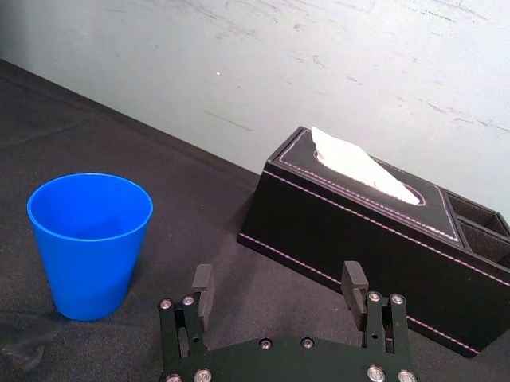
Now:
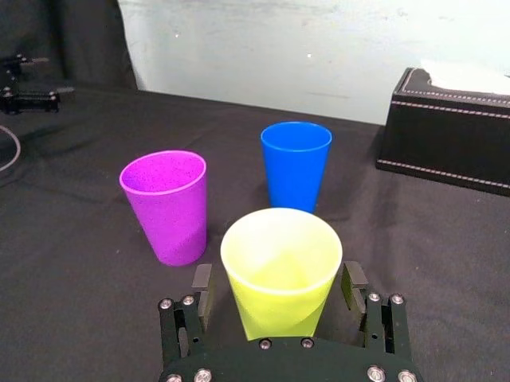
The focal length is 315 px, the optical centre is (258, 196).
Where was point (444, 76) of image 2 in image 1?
[329, 153]
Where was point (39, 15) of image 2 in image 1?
out of view
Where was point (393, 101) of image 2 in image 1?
[265, 170]
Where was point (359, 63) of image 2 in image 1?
[268, 98]
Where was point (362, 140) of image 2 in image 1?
[237, 195]
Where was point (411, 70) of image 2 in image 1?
[302, 131]
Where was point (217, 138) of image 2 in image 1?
[47, 151]
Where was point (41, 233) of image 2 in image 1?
out of view
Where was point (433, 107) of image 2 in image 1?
[308, 191]
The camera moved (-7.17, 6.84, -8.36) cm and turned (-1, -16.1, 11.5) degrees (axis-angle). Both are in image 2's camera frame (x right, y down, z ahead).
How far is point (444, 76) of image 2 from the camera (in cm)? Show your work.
Match in image 1: (329, 153)
Lens distortion: small
Without the rotation = (329, 153) rotated by (1, 16.1, -11.5) degrees = (419, 118)
Disparity in y = 118 - 76 = 42 px
Pixels from centre = 118 - 196 = -78 px
Depth = (focal length * move down - pixels from centre * move ahead) / disparity = (315 * 6.84 - (-78) * (-8.36)) / 42 = (2154.6 - 652.08) / 42 = 1502.52 / 42 = 35.8 cm
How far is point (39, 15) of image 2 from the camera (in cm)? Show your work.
Match in image 1: out of view, so can't triangulate
Estimated depth ~ 75.3 cm
